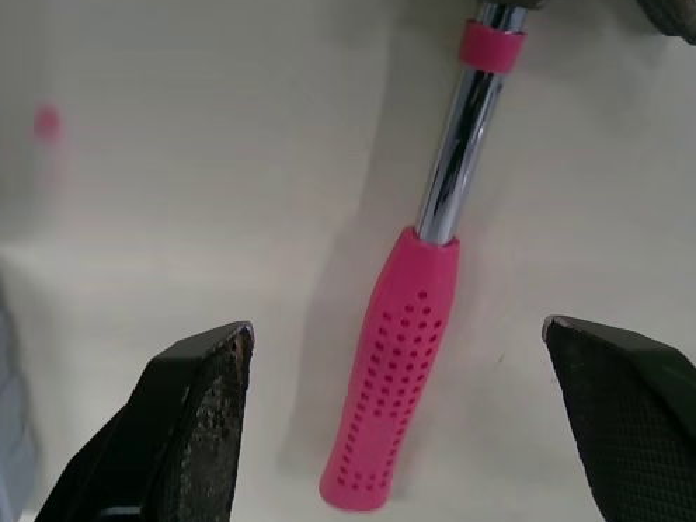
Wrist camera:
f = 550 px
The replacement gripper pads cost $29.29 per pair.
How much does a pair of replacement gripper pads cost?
$29.29
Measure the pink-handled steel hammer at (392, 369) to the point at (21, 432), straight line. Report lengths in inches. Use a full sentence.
Measured point to point, the pink-handled steel hammer at (392, 369) and the point at (21, 432) are 5 inches apart.
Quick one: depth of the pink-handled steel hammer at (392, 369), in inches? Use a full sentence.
The pink-handled steel hammer at (392, 369) lies at roughly 6 inches from the camera.
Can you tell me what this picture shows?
It shows a close view of a pale surface with a pink-handled, chrome-shafted tool on it, framed by a pair of black gripper fingers.
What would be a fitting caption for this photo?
A tool with a pink grip and a shiny metal shaft lies between two dark gripper fingers.
